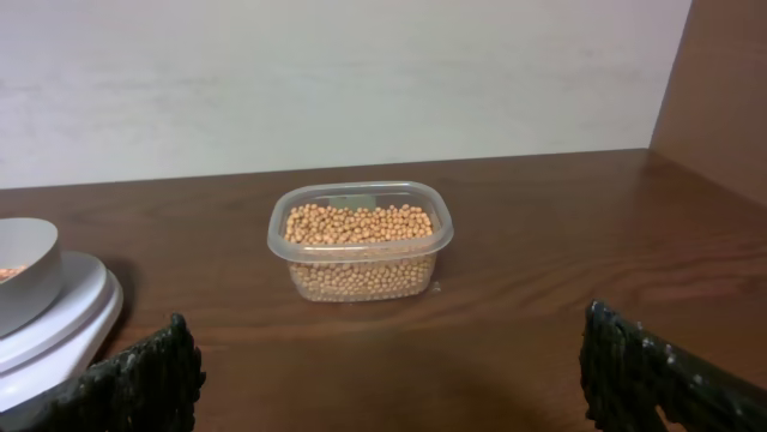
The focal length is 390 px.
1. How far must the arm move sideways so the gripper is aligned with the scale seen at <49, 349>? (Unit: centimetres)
24.4 cm left to line up with the scale seen at <49, 349>.
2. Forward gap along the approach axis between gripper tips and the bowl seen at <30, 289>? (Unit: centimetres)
Roughly 15.7 cm ahead of the tips.
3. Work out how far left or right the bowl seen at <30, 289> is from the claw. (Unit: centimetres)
About 25.4 cm left.
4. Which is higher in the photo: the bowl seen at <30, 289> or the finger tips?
In the photo, the bowl seen at <30, 289> appears higher than the finger tips.
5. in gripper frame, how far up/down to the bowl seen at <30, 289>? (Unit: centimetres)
The up/down move of the end effector in its own frame that lines it up with the bowl seen at <30, 289> is 9.5 cm down.
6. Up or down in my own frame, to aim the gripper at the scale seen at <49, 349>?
In the gripper frame, the vertical direction toward the scale seen at <49, 349> is down.
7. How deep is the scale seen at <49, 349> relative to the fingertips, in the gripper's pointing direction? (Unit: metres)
Still 0.143 m.
